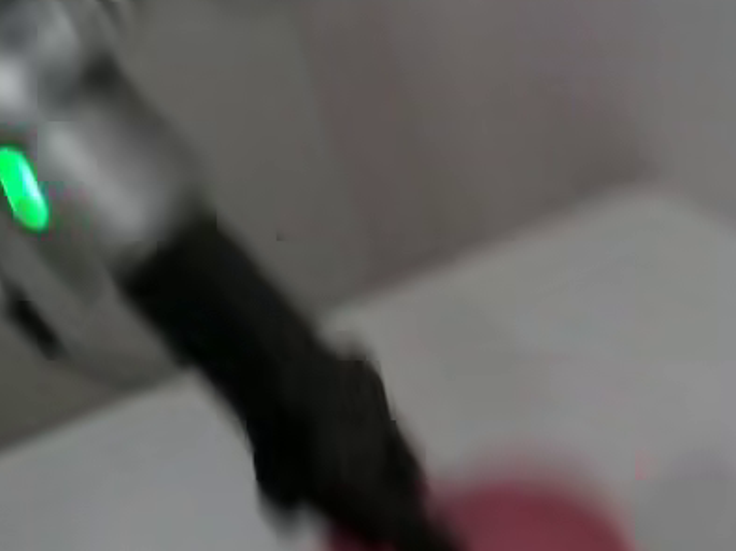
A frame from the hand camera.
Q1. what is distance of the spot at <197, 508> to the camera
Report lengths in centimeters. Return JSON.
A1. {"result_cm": 57.9}

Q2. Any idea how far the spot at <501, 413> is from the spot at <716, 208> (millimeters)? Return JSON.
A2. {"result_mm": 217}

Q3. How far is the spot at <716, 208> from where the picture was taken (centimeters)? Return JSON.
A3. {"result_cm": 69.0}

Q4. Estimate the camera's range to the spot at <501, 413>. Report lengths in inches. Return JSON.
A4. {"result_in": 22.7}

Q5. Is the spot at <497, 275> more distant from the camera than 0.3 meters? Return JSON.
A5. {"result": true}

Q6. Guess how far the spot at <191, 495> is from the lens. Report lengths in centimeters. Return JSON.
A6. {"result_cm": 58.9}

